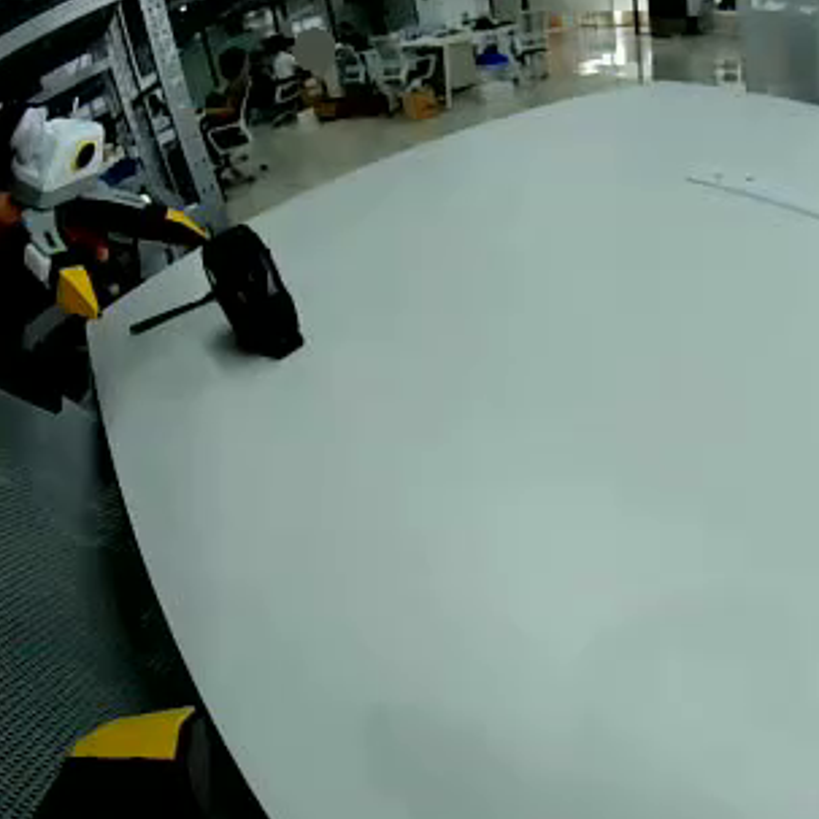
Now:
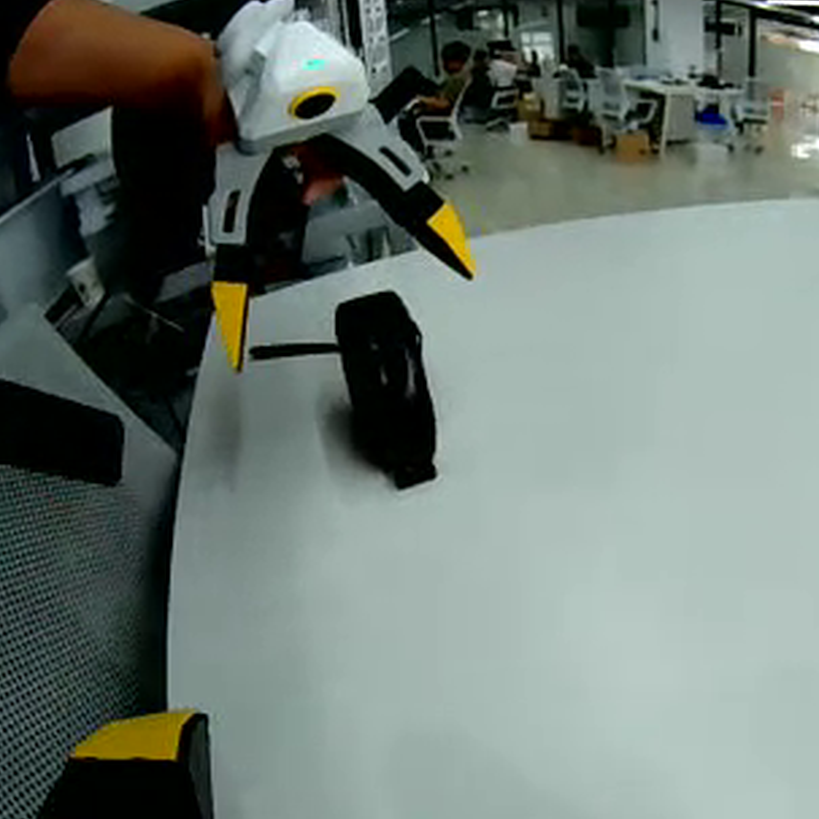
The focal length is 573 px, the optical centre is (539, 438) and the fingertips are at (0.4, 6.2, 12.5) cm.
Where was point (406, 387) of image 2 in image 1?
[267, 287]
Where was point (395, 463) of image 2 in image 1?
[272, 345]
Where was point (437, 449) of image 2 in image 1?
[301, 326]
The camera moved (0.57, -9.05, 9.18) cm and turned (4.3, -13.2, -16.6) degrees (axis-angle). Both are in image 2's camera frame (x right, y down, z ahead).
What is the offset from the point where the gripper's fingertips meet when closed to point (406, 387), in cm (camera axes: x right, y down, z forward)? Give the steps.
Match in image 1: (267, 287)
Lens distortion: too large to triangulate
Depth by eye ≈ 31.2 cm
Right of the camera ≈ -7.4 cm
Down from the camera ≈ -2.8 cm
From the fingertips = (right, down, depth) − fingertips = (-7.4, -2.8, 31.2) − (0.4, 6.2, 12.5) = (-7.8, -9.0, 18.7) cm
Is that point where the fingertips would close? no
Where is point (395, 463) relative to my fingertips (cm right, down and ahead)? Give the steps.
Match in image 1: (272, 345)
Lens distortion: too large to triangulate
Depth by eye ≈ 31.5 cm
Right of the camera ≈ -8.1 cm
Down from the camera ≈ 1.4 cm
From the fingertips = (right, down, depth) − fingertips = (-8.1, 1.4, 31.5) − (0.4, 6.2, 12.5) = (-8.5, -4.8, 19.0) cm
Is that point where the fingertips would close? no
